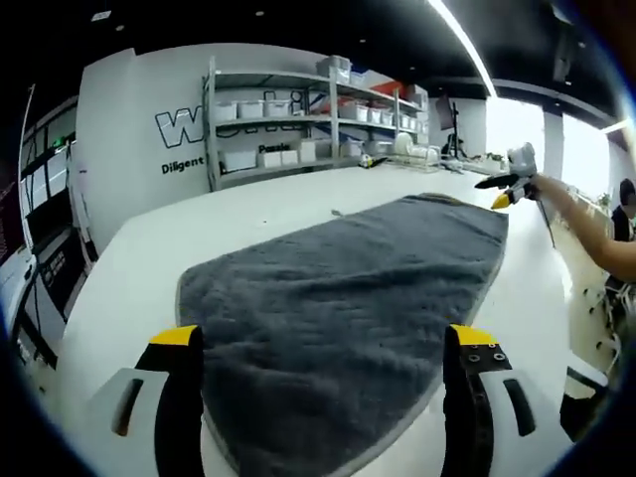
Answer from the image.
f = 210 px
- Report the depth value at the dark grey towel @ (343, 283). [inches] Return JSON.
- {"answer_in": 9.6}
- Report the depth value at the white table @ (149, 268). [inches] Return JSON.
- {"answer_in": 11.5}
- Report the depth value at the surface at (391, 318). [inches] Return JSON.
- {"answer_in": 7.5}
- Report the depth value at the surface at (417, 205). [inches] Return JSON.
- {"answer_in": 20.1}
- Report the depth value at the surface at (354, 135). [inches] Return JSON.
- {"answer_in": 136.3}
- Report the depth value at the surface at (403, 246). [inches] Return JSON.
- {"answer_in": 12.4}
